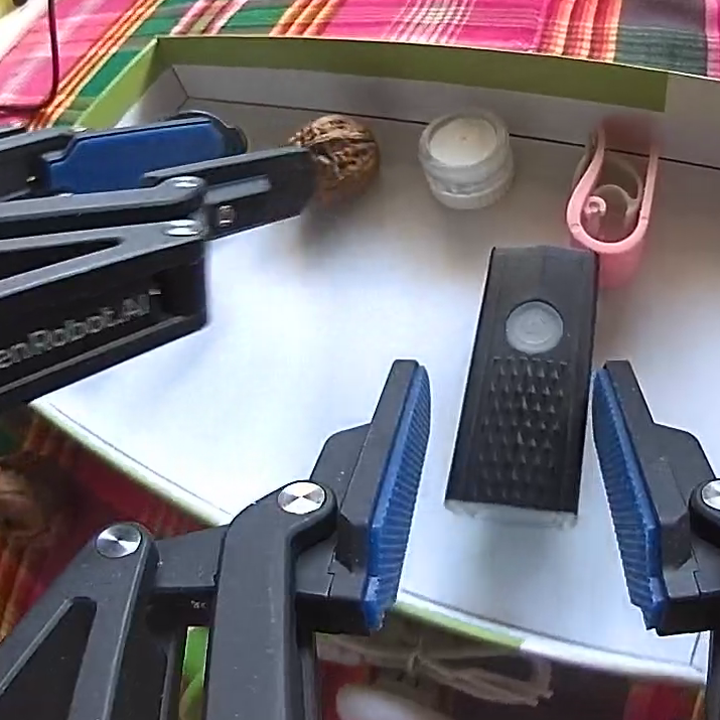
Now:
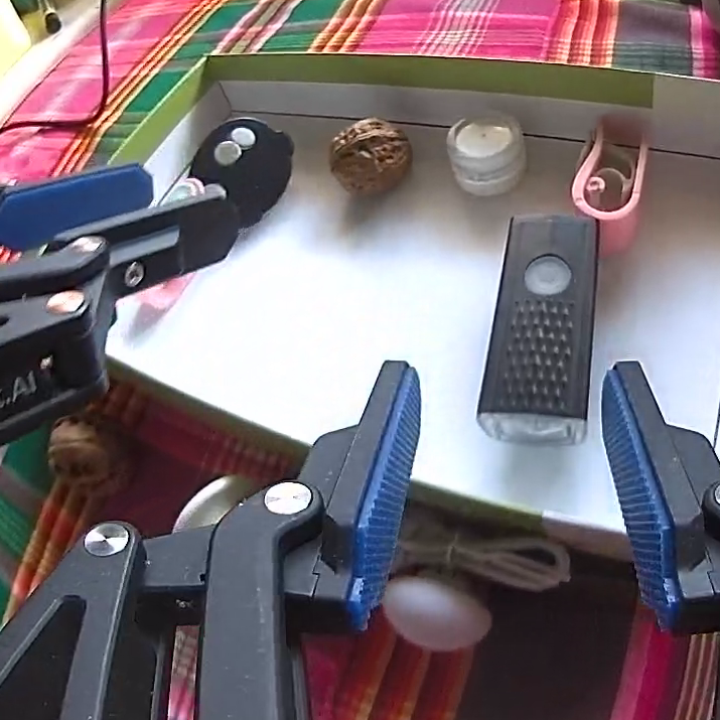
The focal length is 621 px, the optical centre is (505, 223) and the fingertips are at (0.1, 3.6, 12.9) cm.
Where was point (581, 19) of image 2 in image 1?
out of view
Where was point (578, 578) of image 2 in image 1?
[560, 691]
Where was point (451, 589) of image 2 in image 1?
[412, 701]
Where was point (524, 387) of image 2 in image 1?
[502, 472]
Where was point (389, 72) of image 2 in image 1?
[359, 58]
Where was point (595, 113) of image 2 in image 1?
[596, 114]
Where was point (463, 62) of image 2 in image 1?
[444, 50]
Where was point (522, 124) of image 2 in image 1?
[509, 125]
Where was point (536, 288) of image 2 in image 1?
[520, 343]
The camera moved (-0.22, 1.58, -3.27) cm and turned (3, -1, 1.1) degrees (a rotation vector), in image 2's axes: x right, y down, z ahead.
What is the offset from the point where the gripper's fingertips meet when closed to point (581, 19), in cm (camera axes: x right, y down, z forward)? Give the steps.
Same point in image 1: out of view, so can't triangulate
Depth ≈ 29.4 cm
Right of the camera ≈ 3.8 cm
Down from the camera ≈ -10.1 cm
From the fingertips = (right, down, depth) - fingertips = (3.8, -10.1, 29.4) - (0.1, 3.6, 12.9) = (3.7, -13.7, 16.5) cm
Is that point where the fingertips would close? no
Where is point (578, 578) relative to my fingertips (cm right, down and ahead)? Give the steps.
Same point in image 1: (560, 691)
Lens distortion: too large to triangulate
Depth ≈ 13.5 cm
Right of the camera ≈ 1.8 cm
Down from the camera ≈ 8.8 cm
From the fingertips = (right, down, depth) - fingertips = (1.8, 8.8, 13.5) - (0.1, 3.6, 12.9) = (1.7, 5.2, 0.6) cm
Is that point where the fingertips would close? no
